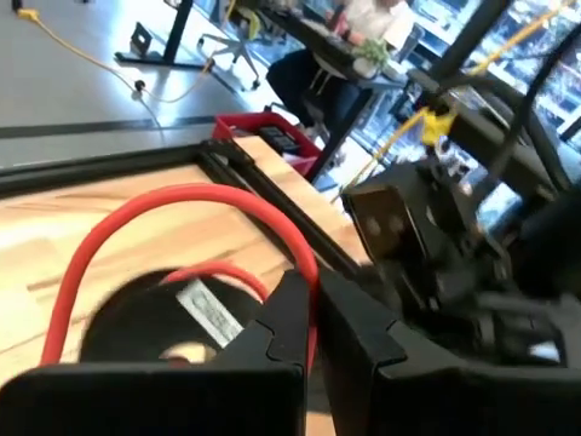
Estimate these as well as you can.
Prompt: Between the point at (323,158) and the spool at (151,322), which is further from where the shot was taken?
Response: The point at (323,158) is the more distant one.

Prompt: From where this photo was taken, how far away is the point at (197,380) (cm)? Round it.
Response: Depth: 3 cm.

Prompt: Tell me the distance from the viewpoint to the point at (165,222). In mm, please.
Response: 426 mm or so.

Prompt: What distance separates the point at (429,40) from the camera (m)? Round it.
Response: 2.86 m.

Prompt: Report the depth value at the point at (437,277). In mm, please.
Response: Estimated at 177 mm.

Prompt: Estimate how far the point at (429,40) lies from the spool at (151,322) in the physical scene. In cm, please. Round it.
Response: The distance is about 320 cm.

